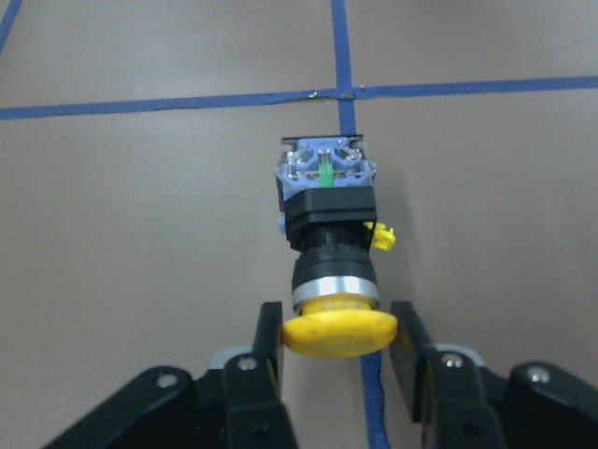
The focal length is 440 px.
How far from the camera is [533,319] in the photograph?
208 millimetres

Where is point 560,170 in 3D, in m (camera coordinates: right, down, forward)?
(0.143, -0.030, 0.247)

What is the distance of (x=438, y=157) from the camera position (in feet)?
0.833

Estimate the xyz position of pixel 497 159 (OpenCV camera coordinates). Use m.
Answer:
(0.110, -0.037, 0.252)

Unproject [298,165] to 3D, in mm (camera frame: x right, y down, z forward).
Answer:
(-3, -22, 169)

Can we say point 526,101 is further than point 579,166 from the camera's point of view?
Yes

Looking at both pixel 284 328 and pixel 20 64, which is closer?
pixel 284 328

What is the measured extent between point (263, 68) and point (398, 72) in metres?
0.088

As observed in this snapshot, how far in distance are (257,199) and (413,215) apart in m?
0.086

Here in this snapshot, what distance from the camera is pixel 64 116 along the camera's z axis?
0.911 feet

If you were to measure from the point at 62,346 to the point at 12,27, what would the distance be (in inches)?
9.81

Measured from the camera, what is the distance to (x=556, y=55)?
0.938 ft

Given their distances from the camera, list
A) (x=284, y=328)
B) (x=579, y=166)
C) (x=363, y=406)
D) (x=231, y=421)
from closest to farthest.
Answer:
(x=231, y=421), (x=284, y=328), (x=363, y=406), (x=579, y=166)

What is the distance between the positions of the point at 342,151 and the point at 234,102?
0.418ft

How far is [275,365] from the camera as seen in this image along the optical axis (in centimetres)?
12.2

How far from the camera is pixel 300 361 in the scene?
0.203 metres

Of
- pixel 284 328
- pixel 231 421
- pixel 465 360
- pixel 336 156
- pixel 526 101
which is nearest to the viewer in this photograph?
pixel 231 421

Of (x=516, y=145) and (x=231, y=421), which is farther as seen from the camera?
(x=516, y=145)

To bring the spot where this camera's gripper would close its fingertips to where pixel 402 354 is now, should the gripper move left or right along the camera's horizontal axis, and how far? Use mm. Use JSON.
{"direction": "right", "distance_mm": 18}

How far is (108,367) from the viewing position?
0.205 meters

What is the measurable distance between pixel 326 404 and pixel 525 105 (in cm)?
21.3

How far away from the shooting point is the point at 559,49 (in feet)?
0.945

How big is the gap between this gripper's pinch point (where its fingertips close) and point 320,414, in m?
0.057

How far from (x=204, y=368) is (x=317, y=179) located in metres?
0.105

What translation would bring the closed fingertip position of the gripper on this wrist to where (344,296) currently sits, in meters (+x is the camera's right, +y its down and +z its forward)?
(0.000, -0.015, -0.021)

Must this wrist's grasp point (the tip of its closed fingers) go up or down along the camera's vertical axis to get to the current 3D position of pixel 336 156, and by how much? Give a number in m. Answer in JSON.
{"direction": "up", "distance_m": 0.065}

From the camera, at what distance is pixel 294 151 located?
0.578 ft
